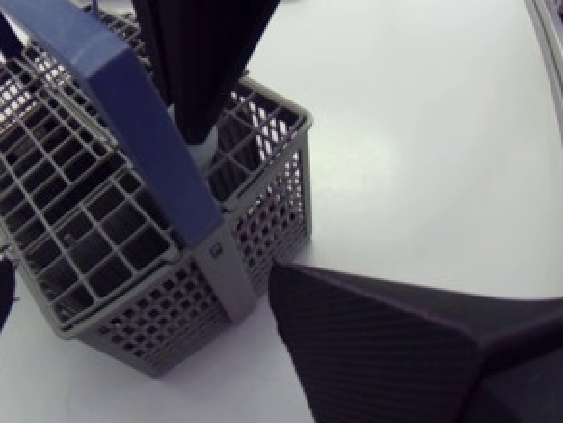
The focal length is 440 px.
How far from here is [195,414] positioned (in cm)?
24.8

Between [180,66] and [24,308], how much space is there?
25.0 cm

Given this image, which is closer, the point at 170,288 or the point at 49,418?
the point at 170,288

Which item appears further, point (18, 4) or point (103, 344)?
point (103, 344)

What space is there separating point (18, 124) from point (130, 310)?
0.452 feet

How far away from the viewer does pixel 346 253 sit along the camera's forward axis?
295 mm

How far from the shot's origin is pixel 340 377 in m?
0.076

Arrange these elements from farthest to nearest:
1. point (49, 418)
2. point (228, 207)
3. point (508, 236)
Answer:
point (508, 236) > point (49, 418) > point (228, 207)

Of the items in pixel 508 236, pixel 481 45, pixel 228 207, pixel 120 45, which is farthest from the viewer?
pixel 481 45

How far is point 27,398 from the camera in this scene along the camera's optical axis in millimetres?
253

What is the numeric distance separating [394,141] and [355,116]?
40 mm

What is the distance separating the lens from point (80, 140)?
211mm

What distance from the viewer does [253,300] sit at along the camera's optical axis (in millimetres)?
266

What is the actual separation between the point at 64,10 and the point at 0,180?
136 mm

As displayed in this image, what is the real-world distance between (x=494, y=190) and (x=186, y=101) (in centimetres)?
25.1

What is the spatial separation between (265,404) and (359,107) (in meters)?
0.238

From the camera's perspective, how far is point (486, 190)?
0.305 m

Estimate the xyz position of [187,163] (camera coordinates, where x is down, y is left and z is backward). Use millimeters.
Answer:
(-16, 32, -146)

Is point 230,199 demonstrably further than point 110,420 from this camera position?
No

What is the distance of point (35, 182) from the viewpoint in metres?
0.205

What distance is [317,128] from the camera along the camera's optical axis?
1.150 ft

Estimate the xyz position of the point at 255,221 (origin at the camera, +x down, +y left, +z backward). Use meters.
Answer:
(0.005, 0.013, -0.221)

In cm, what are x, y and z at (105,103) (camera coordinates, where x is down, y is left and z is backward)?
(-3.0, 4.9, -11.2)
